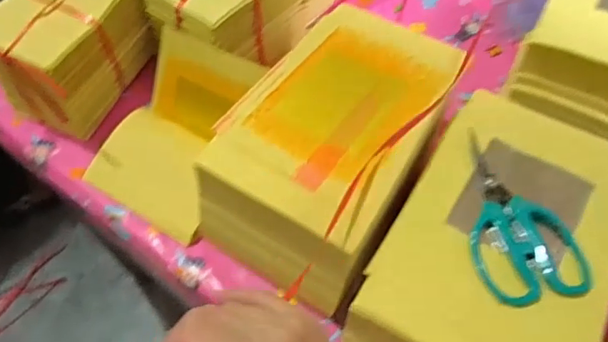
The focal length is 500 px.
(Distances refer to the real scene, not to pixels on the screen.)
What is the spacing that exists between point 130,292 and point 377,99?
3.279 feet

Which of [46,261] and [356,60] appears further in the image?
[46,261]

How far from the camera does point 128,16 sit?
1.850 ft

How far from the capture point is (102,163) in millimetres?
562

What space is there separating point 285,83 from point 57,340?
1040 millimetres

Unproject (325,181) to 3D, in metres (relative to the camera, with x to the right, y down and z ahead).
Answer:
(0.017, 0.008, 0.418)

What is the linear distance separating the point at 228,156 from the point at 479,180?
0.725 feet

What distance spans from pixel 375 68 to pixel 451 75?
0.235 ft

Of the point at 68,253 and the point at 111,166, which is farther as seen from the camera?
the point at 68,253

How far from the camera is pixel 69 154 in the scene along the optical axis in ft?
1.896

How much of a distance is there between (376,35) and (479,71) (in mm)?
228

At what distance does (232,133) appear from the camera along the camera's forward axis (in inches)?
17.42

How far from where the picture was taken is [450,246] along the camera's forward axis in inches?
16.45

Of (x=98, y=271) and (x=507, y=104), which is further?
(x=98, y=271)

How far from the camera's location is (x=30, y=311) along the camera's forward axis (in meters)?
1.203

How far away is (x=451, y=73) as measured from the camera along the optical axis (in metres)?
0.479

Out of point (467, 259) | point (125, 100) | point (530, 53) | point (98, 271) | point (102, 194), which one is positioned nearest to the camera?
point (467, 259)

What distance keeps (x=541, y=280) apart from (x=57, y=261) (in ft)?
3.865

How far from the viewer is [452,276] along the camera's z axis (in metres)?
0.410

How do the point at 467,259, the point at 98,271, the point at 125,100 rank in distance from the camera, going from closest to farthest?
the point at 467,259, the point at 125,100, the point at 98,271

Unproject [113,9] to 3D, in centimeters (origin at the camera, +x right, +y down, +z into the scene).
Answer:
(-21.5, -18.2, 53.6)

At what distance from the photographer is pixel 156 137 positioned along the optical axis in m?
0.596

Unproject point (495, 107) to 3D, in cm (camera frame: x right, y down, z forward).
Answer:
(18.2, -6.1, 48.6)
